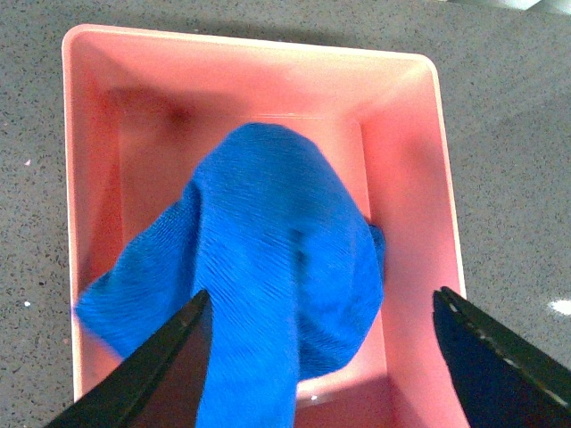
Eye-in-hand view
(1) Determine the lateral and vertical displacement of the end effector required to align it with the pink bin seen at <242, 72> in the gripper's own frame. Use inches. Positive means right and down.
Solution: [-1.6, -1.3]
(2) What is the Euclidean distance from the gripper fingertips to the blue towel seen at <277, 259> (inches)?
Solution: 3.6
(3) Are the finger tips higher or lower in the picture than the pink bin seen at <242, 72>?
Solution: lower
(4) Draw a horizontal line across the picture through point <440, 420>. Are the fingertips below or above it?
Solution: above
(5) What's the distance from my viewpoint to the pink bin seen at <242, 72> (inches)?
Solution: 9.9
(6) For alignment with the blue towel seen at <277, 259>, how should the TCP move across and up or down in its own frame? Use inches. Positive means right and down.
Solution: [-0.5, 1.7]
